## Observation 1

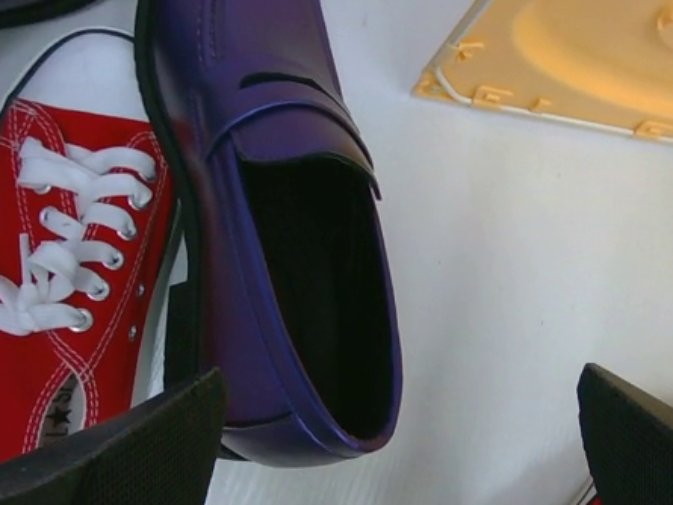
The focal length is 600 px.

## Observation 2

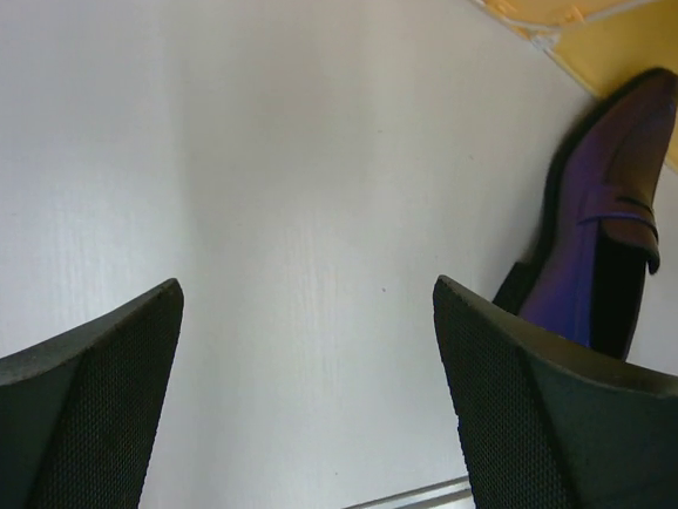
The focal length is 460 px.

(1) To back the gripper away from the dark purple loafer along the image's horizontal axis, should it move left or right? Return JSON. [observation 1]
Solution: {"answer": "right"}
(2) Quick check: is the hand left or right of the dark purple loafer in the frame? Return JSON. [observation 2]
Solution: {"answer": "left"}
